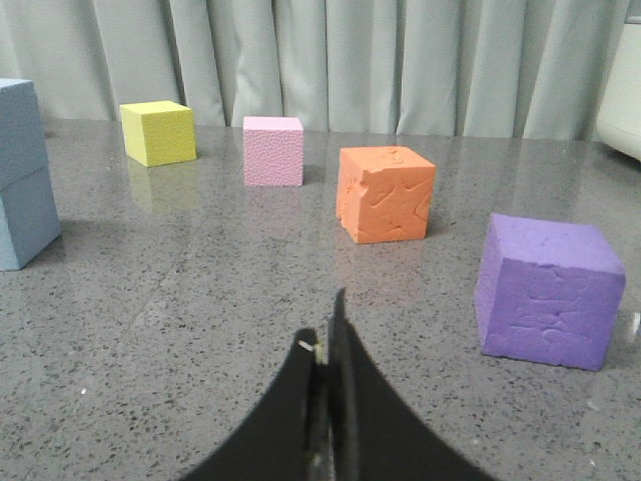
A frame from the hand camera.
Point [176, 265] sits 35.0 centimetres from the camera.
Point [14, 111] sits 32.3 centimetres from the camera.
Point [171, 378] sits 24.4 centimetres from the camera.
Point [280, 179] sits 51.1 centimetres from the camera.
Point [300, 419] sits 7.6 centimetres from the camera.
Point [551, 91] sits 71.0 centimetres from the camera.
